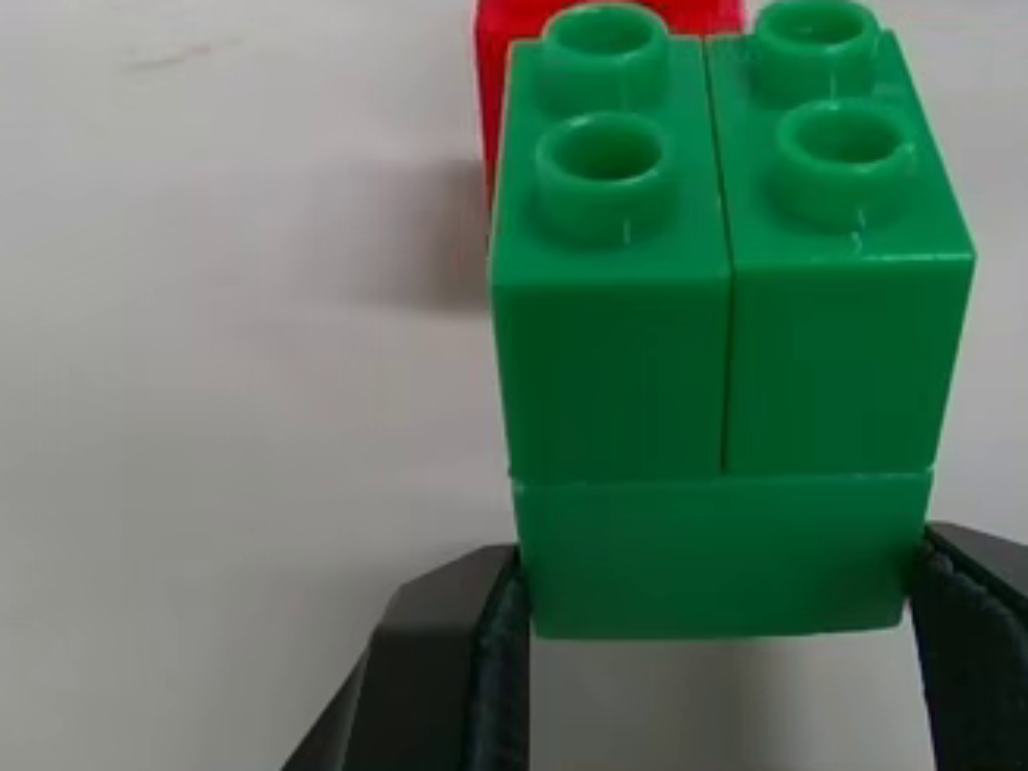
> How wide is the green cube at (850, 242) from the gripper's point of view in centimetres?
Approximately 1.6 centimeters.
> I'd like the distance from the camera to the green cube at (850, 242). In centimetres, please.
The green cube at (850, 242) sits about 8.6 centimeters away.
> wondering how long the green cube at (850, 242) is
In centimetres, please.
Approximately 4.0 centimeters.
